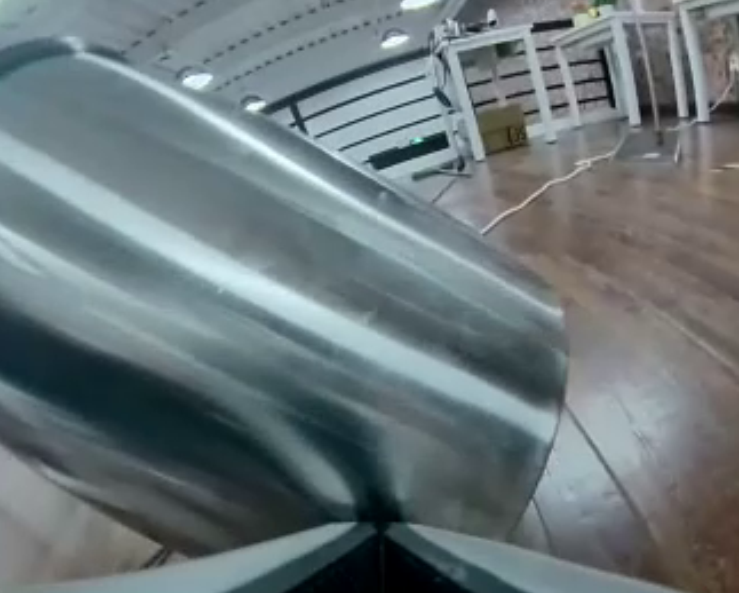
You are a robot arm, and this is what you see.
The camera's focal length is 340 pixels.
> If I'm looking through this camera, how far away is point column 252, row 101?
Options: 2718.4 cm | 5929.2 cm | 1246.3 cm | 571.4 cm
571.4 cm
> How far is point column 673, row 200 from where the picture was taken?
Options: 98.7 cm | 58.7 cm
58.7 cm
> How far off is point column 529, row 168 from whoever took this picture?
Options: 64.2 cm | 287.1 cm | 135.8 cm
135.8 cm
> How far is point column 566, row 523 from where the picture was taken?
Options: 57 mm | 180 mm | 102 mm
180 mm
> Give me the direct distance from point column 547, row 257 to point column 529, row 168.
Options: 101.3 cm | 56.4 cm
101.3 cm
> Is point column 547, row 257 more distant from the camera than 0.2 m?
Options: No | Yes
Yes
